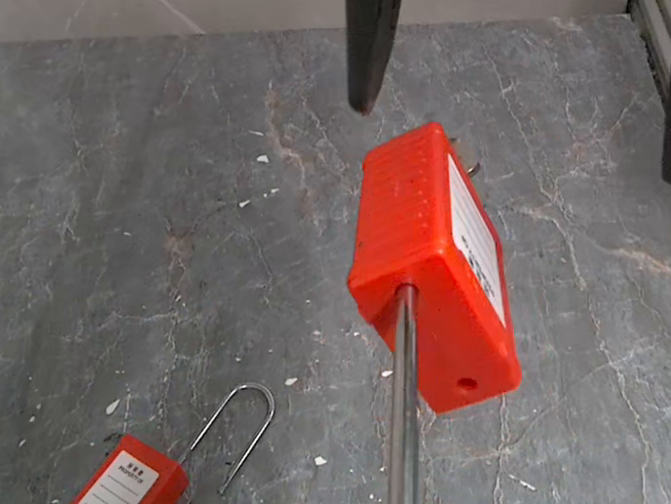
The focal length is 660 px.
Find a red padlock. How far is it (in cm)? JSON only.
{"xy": [428, 241], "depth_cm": 11.6}
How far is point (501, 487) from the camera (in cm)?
33.2
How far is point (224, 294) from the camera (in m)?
0.435
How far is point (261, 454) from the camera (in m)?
0.356
